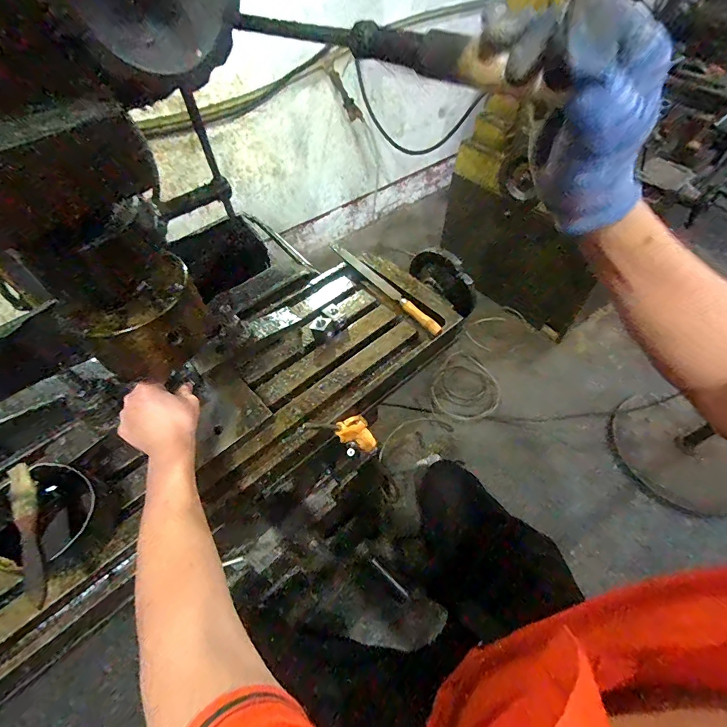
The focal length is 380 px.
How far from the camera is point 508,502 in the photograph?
1.311m

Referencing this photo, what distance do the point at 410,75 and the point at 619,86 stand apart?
5.896 ft

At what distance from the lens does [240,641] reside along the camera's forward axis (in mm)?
269

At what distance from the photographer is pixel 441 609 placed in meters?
0.584

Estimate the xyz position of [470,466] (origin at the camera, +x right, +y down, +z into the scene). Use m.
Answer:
(0.381, 0.367, 1.358)

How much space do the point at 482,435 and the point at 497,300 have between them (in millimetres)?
751

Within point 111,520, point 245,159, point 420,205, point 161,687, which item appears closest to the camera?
point 161,687

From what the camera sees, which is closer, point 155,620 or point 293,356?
point 155,620

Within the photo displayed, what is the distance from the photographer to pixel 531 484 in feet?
4.389

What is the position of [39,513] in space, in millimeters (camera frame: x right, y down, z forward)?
(-341, 158, 402)

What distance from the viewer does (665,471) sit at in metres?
1.332

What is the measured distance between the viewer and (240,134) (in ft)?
4.951

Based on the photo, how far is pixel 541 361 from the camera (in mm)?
1741

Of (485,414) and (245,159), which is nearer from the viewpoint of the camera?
(485,414)

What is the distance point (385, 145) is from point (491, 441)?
151.8 cm

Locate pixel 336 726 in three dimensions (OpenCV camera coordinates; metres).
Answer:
(-0.034, 0.446, 0.469)

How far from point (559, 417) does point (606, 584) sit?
55.9 centimetres

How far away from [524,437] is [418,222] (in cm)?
148.4

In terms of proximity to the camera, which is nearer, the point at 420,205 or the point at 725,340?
the point at 725,340

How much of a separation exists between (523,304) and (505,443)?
71.5cm

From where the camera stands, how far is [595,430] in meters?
1.445

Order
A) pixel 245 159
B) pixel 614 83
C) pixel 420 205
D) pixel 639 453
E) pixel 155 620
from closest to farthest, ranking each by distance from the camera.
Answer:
1. pixel 614 83
2. pixel 155 620
3. pixel 639 453
4. pixel 245 159
5. pixel 420 205

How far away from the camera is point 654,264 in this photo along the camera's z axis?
0.886 feet
